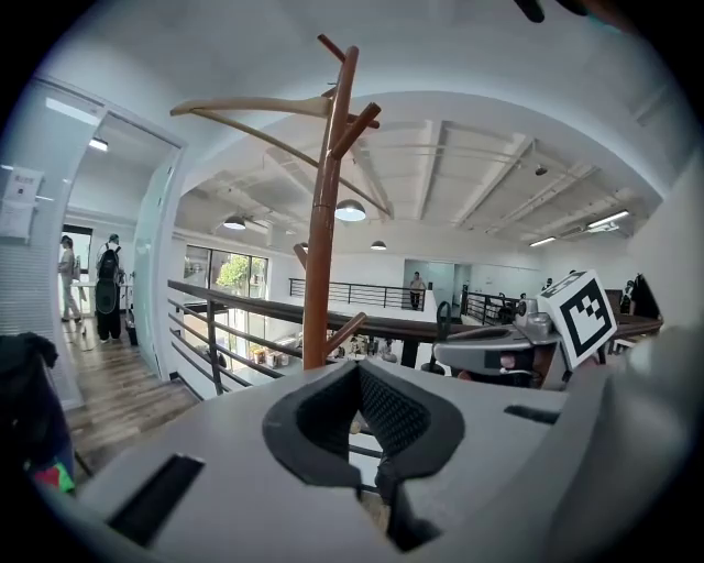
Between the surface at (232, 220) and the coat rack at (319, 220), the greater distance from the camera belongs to the surface at (232, 220).
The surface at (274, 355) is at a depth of 5.57 meters.
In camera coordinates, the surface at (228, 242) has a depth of 4.10 meters.
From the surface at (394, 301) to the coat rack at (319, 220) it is 6.03 meters.
